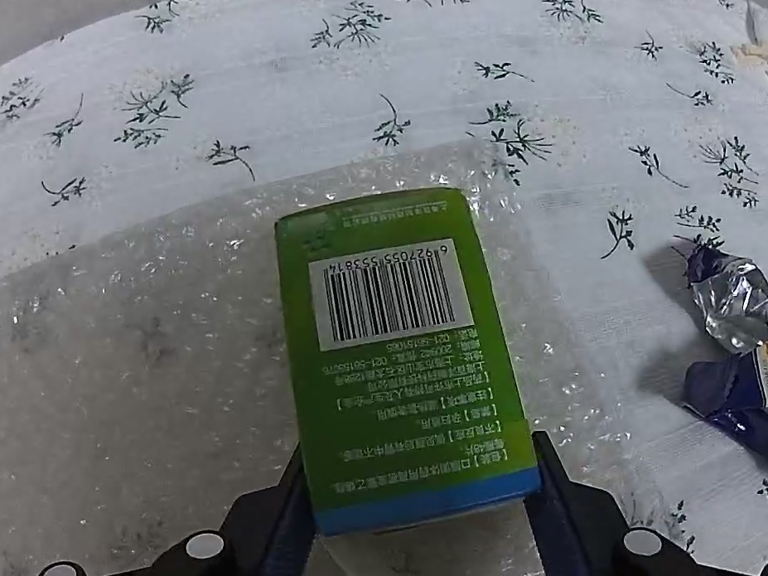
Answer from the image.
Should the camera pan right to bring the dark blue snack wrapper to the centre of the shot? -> yes
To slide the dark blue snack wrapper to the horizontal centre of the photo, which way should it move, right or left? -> left
